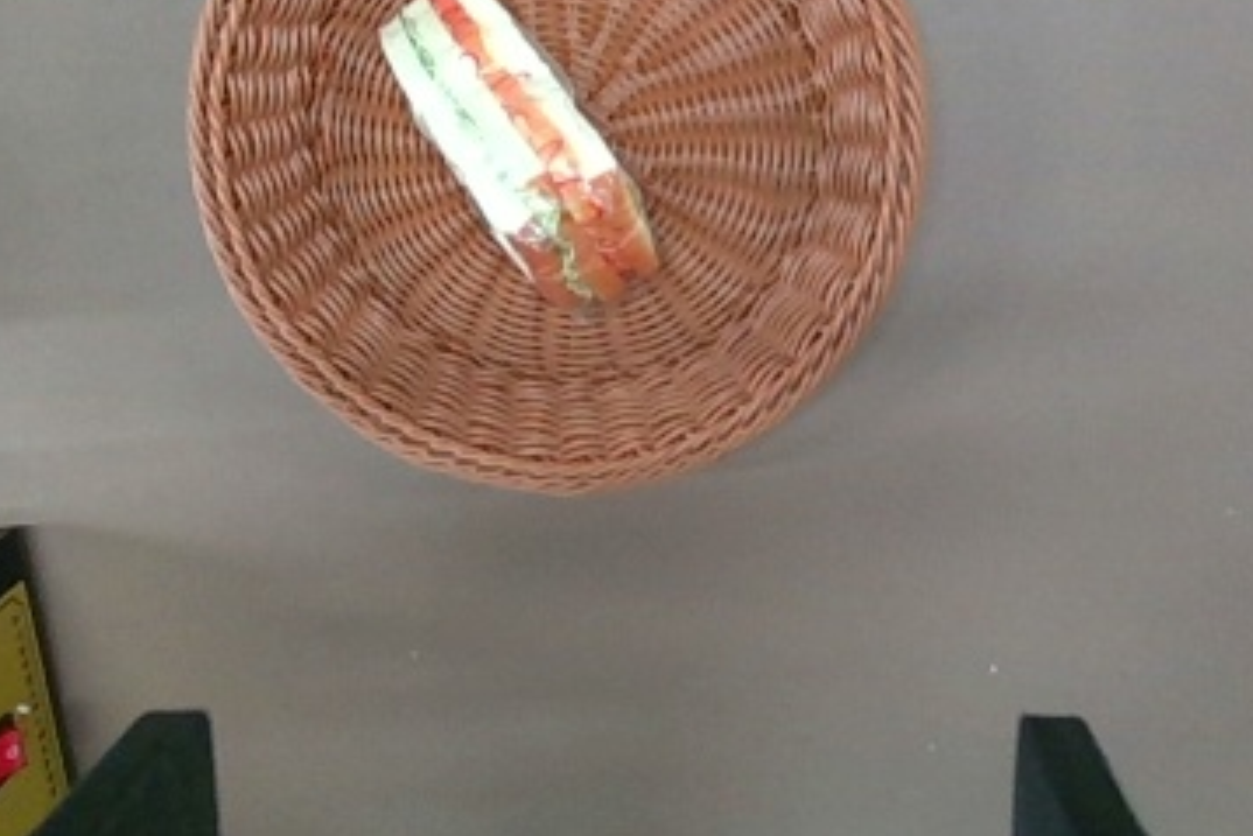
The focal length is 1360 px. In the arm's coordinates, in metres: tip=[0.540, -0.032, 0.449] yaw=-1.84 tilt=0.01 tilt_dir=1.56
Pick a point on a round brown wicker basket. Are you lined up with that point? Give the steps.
Round brown wicker basket: at (750, 316)
Where the gripper would land: (707, 253)
Error right in the picture ≈ 0.019 m
Error up in the picture ≈ -0.028 m
Picture right, in the arm's axes = (cos(yaw), sin(yaw)) = (cos(-1.84), sin(-1.84)) = (-0.266, -0.964)
Picture up, in the arm's axes = (-sin(yaw), cos(yaw)) = (0.964, -0.266)
Move = error right × picture right + error up × picture up = 0.019 × (-0.266, -0.964) + (-0.028) × (0.964, -0.266) = (-0.032, -0.011) m
New position = tip + move = (0.540, -0.032) + (-0.032, -0.011) = (0.508, -0.043) m
Distance to move = √((-0.032)² + (-0.011)²) = 0.034 m
Lined up (within 0.02 m)? 0.034 ≥ 0.02, so no
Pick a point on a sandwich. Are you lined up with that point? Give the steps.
Sandwich: at (516, 131)
Where the gripper would land: (707, 253)
Error right in the picture ≈ -0.064 m
Error up in the picture ≈ 0.058 m
Picture right, in the arm's axes = (cos(yaw), sin(yaw)) = (cos(-1.84), sin(-1.84)) = (-0.266, -0.964)
Picture up, in the arm's axes = (-sin(yaw), cos(yaw)) = (0.964, -0.266)
Move = error right × picture right + error up × picture up = -0.064 × (-0.266, -0.964) + 0.058 × (0.964, -0.266) = (0.073, 0.046) m
New position = tip + move = (0.540, -0.032) + (0.073, 0.046) = (0.613, 0.014) m
Distance to move = √(0.073² + 0.046²) = 0.086 m
Lined up (within 0.02 m)? 0.086 ≥ 0.02, so no
